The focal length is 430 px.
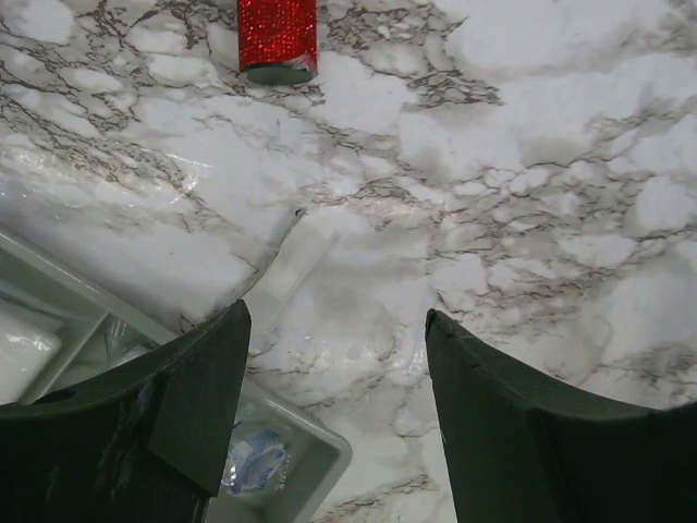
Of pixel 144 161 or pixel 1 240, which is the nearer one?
pixel 1 240

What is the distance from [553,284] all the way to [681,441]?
29.8 centimetres

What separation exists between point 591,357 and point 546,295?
72 millimetres

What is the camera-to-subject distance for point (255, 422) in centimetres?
22.5

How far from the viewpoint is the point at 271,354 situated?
251 mm

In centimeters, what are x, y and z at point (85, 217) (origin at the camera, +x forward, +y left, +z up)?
(21.2, 13.3, 2.5)

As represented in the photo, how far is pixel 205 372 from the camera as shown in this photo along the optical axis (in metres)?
0.11

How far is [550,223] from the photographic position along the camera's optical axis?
1.000 feet

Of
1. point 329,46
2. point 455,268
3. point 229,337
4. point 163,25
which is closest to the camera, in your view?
point 229,337

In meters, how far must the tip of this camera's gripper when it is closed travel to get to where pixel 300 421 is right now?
0.10

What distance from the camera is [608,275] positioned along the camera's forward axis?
0.33m

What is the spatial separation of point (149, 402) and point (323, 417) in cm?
19.8

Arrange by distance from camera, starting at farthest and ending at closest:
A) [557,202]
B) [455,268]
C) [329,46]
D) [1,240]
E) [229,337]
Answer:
[557,202]
[455,268]
[329,46]
[1,240]
[229,337]

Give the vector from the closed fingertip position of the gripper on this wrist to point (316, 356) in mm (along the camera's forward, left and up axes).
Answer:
(110, 15, -36)

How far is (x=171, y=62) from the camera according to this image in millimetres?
216

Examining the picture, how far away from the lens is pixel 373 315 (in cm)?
26.8

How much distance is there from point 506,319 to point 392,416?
0.346 ft

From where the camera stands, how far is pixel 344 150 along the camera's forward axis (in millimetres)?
250

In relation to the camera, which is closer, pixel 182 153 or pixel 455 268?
pixel 182 153

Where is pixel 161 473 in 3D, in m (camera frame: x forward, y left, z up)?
(0.086, 0.039, -0.042)

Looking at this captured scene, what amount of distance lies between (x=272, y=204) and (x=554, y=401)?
0.643 ft

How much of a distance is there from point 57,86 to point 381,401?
0.815ft

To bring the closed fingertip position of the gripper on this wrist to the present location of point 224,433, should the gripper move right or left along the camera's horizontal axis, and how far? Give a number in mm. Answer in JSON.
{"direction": "left", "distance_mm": 31}

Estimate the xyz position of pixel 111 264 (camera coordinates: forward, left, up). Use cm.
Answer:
(21.8, 12.4, 0.1)

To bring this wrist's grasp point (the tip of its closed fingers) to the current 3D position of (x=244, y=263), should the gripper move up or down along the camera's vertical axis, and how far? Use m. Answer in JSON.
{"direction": "up", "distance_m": 0.021}

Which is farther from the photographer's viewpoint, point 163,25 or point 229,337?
point 163,25

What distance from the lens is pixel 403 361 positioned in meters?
0.28
